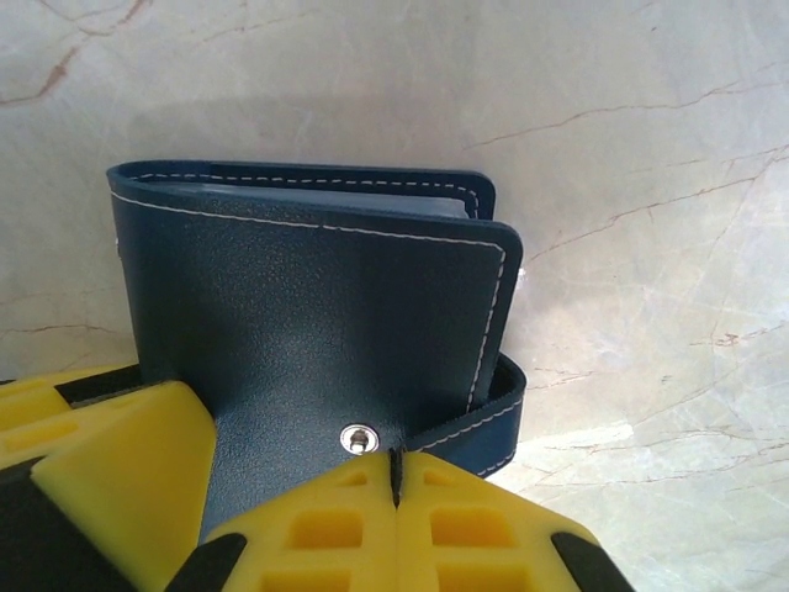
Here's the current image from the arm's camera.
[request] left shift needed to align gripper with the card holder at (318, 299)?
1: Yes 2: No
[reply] 1
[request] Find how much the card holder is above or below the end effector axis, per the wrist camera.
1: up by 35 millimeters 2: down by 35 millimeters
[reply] 1
